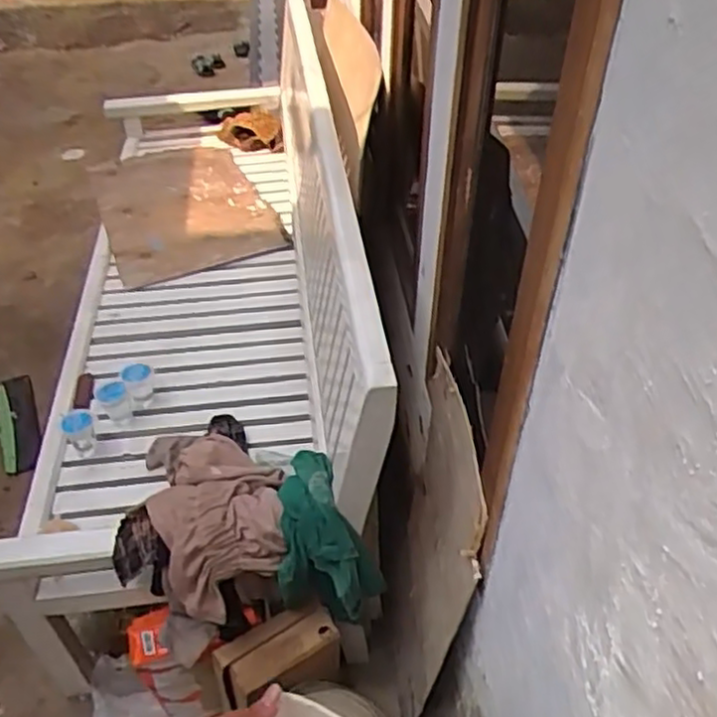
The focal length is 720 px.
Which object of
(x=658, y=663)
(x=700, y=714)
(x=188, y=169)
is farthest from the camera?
(x=188, y=169)

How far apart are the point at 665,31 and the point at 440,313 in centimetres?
83.5

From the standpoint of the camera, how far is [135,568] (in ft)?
4.070

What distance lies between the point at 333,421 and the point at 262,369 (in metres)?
0.242

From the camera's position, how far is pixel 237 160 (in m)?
2.725

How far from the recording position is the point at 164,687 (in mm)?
1367

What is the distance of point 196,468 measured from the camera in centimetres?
136.1

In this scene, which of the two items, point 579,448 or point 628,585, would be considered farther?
point 579,448

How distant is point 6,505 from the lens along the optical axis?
6.567 feet

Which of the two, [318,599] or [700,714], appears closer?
[700,714]

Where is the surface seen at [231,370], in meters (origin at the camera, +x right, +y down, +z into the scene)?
(-0.313, 0.031, 1.785)

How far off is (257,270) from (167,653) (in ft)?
3.687

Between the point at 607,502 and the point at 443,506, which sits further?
the point at 443,506

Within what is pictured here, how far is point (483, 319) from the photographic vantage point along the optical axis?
5.385 feet

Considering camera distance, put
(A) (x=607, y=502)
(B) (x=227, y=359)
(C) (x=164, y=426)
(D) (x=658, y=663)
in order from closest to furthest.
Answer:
(D) (x=658, y=663) → (A) (x=607, y=502) → (C) (x=164, y=426) → (B) (x=227, y=359)

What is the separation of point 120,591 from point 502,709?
705 millimetres

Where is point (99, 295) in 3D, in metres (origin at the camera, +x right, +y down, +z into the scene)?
(-0.720, -0.176, 2.010)

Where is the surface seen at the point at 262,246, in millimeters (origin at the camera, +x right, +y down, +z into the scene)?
(-288, -335, 2167)

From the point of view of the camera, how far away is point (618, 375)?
59.2 centimetres

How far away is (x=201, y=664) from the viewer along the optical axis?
1.327 metres

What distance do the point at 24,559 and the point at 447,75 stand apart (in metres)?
1.103

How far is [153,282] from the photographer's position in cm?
209.9

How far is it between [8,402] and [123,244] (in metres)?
0.646
